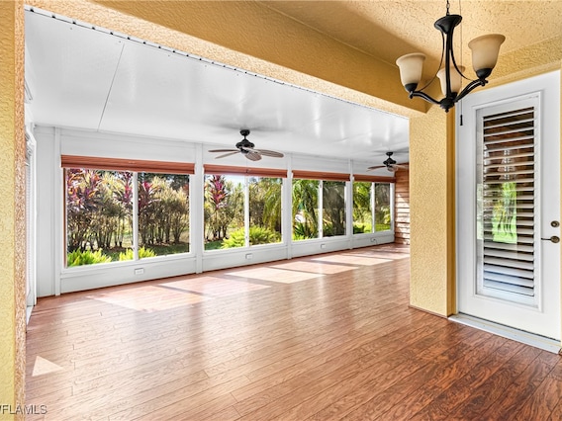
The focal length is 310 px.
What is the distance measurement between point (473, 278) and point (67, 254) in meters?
5.57

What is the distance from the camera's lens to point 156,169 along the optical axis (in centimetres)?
540

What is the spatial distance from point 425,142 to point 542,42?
1.24 metres

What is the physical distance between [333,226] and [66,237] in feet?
19.0

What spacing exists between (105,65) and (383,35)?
229 centimetres

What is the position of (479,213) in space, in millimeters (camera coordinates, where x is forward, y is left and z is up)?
(3041, -2039, -36)

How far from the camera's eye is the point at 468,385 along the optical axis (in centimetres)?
204

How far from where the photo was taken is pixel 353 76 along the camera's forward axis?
255 centimetres

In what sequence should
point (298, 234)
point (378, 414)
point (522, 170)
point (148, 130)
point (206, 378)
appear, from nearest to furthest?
point (378, 414) < point (206, 378) < point (522, 170) < point (148, 130) < point (298, 234)

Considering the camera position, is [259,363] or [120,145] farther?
[120,145]

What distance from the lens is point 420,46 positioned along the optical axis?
253 cm

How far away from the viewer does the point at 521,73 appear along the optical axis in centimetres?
262

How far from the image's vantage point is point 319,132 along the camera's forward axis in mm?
5077

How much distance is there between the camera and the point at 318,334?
9.74 ft

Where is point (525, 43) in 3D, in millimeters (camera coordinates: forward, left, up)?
(2503, -2086, 1419)

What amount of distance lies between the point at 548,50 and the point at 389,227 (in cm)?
730

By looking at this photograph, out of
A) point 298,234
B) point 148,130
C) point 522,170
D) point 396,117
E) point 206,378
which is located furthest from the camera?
point 298,234

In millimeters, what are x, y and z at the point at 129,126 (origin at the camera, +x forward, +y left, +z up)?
(4602, 2228, 1245)

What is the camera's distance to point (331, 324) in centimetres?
320

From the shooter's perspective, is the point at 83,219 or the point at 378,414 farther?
the point at 83,219

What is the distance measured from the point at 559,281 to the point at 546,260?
187 mm

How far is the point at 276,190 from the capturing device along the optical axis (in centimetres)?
709

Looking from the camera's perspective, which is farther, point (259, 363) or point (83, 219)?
point (83, 219)
